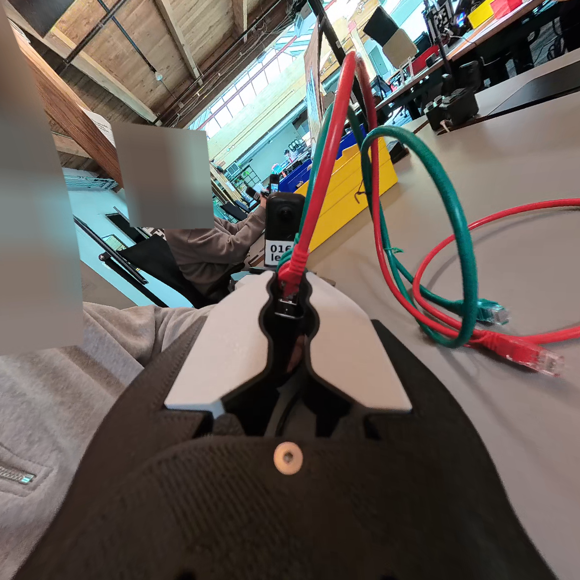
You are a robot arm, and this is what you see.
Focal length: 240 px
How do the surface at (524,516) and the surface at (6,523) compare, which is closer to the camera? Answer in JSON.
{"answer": "surface at (524,516)"}
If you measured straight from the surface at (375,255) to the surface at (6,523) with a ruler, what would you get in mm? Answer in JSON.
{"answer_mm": 426}
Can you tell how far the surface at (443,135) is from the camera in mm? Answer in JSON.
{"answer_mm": 548}
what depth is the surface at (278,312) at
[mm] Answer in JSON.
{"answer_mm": 129}
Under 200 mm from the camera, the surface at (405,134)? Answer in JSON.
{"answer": true}
